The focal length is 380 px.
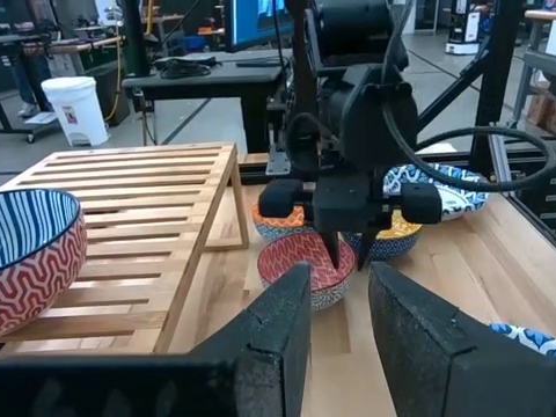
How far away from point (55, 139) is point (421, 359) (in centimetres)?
471.5

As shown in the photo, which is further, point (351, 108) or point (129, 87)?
point (129, 87)

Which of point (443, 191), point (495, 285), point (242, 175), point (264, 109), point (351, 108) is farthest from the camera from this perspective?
point (264, 109)

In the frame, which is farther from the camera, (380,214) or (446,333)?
(380,214)

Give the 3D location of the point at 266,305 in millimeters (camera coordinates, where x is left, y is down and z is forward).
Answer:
(2, 20, 77)

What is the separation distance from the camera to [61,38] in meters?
4.41

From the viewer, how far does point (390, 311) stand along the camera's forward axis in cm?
8.3

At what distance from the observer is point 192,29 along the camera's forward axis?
17.851 feet

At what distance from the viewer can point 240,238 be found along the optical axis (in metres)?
0.61

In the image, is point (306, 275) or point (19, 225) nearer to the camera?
point (306, 275)

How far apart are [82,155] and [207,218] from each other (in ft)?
0.90

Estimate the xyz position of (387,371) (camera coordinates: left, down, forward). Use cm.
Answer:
(-2.6, 3.9, 8.7)

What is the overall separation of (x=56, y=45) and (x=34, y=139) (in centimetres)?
98.9

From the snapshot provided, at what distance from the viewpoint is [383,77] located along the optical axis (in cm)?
26.2

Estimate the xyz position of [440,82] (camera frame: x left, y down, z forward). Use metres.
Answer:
(-2.092, -1.615, 4.665)

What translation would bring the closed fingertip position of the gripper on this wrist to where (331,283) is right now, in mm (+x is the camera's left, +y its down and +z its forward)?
(-44, 66, 321)

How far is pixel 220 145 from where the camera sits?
0.53m

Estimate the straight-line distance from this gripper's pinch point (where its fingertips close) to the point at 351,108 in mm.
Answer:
184

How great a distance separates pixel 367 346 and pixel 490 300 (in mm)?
175

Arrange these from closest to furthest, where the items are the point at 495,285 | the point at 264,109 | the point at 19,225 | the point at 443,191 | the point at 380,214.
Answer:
the point at 19,225, the point at 380,214, the point at 495,285, the point at 443,191, the point at 264,109

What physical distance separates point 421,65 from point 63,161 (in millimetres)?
5853

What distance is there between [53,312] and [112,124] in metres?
4.39

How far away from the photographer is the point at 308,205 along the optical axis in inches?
16.17

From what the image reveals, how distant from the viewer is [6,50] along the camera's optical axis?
12.696ft

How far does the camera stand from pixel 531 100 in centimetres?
341.3

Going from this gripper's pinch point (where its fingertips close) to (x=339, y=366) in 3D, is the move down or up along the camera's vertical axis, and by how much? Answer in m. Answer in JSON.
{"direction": "down", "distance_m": 0.148}

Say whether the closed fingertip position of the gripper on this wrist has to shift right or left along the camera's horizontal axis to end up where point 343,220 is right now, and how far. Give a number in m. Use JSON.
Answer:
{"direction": "right", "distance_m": 0.039}
